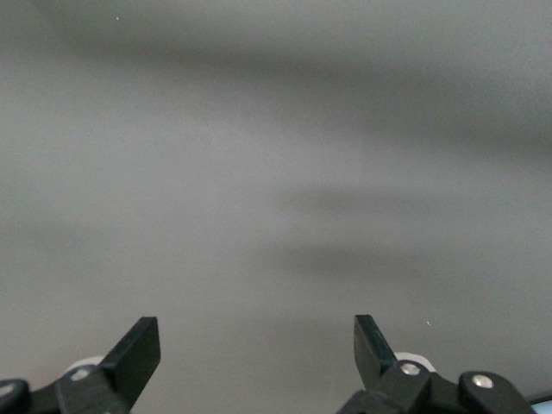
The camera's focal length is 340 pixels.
Query: Tell me the distance from the viewpoint to the spot at (454, 314).
Result: 51.1 centimetres
Query: From the camera's point of view, is the spot at (165, 303) or the spot at (292, 89) farther away?
Result: the spot at (165, 303)
Query: From this vantage point, how far off is the spot at (53, 80)?
Result: 45.9 centimetres
Query: camera to the spot at (260, 189) distance pls
Result: 48.1 centimetres
Query: Camera-to-spot at (383, 94) range?
Result: 45.0 centimetres
Query: What's the z-distance of the spot at (386, 203) from the camera?
Result: 47.9 centimetres
Query: How far is the spot at (260, 189) away from the spot at (292, 89)?
Result: 14.4 centimetres
